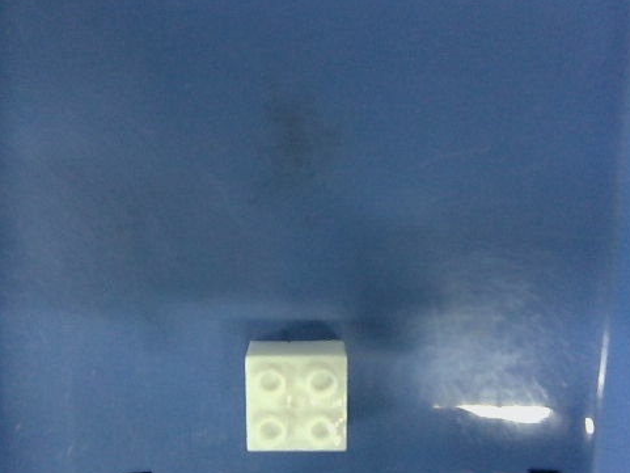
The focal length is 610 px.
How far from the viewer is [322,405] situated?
0.191m

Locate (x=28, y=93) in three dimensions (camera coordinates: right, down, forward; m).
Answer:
(-0.094, -0.047, 0.199)

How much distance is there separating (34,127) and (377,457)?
0.535 feet

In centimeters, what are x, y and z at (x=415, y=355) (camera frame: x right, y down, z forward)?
(3.5, 4.1, 21.0)

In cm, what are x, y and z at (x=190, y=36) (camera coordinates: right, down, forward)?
(-4.0, -6.5, 19.8)

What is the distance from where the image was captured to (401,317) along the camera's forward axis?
0.684 ft

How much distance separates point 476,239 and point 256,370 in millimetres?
85

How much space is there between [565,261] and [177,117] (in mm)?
138

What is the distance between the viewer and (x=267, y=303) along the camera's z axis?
207 mm

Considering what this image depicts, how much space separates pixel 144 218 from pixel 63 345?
53mm

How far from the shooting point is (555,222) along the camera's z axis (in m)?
0.206

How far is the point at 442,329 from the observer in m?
0.209

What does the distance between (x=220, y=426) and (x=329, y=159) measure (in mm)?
101

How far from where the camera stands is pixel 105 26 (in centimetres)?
19.7

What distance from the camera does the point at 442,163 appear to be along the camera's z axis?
203 millimetres

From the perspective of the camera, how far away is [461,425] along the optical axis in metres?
0.213

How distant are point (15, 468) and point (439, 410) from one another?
0.153 m

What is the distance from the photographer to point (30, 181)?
20.2cm
